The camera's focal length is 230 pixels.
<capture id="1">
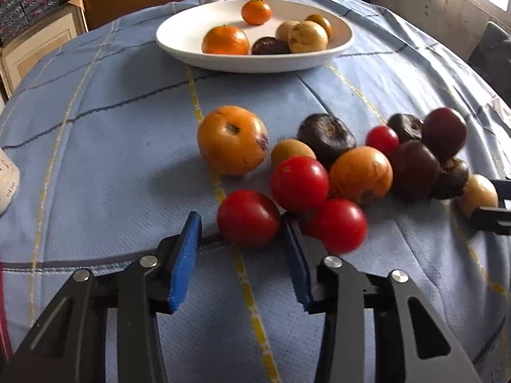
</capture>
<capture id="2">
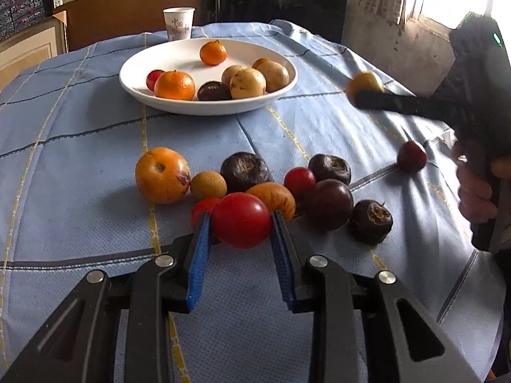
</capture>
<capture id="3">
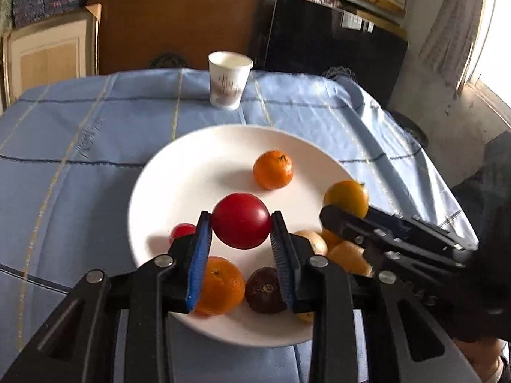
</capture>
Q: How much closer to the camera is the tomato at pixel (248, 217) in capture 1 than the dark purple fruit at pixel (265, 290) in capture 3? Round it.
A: 6cm
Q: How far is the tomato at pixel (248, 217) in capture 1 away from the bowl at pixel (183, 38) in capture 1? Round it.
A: 27cm
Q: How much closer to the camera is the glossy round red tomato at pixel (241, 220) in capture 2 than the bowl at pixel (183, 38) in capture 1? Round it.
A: 17cm
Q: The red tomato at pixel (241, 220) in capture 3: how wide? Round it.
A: 3cm
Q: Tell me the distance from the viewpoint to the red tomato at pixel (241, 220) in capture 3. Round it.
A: 11cm
